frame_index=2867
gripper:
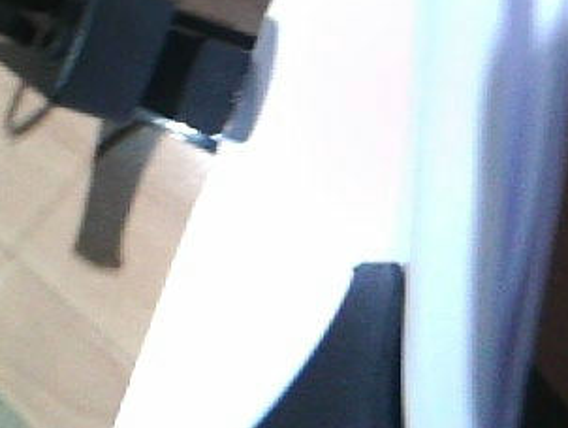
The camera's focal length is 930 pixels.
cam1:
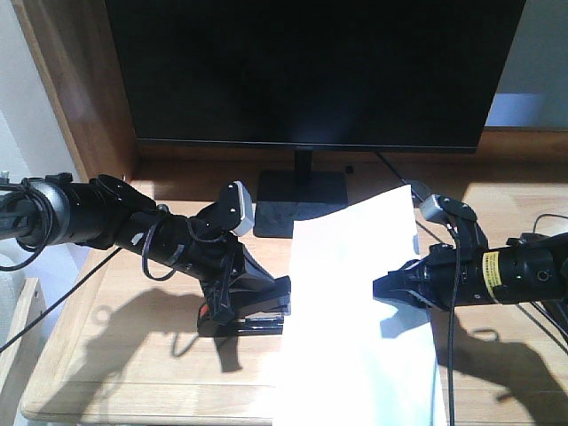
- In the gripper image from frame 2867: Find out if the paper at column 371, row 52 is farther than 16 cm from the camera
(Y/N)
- Y
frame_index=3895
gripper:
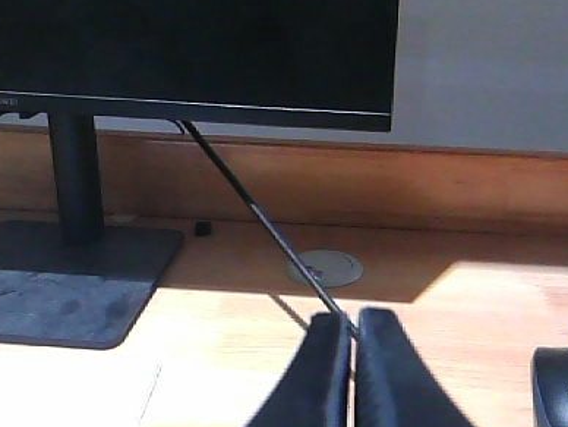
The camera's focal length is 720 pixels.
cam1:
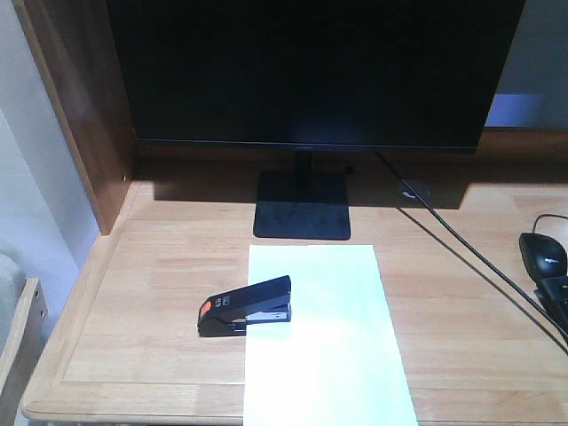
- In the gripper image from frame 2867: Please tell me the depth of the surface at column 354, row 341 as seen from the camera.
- 9.6 cm
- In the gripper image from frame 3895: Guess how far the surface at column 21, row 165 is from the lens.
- 71.1 cm
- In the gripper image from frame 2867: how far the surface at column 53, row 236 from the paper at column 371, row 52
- 15.5 cm
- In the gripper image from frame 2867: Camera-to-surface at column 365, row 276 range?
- 11.3 cm
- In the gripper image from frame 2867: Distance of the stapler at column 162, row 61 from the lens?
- 21.8 cm
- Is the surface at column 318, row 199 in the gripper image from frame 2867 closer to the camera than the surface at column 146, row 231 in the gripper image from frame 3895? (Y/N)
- Y
